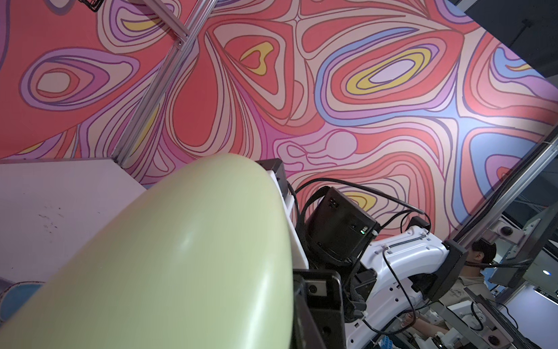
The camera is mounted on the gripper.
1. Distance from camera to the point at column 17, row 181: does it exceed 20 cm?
Yes
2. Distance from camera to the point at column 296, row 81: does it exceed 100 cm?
No
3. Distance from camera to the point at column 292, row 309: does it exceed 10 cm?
No
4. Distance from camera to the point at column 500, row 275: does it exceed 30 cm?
Yes
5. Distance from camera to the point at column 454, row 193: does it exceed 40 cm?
Yes
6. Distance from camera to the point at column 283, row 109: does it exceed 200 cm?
No
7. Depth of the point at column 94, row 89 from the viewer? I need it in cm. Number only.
58.1
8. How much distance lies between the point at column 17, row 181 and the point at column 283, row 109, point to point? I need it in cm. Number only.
64.2
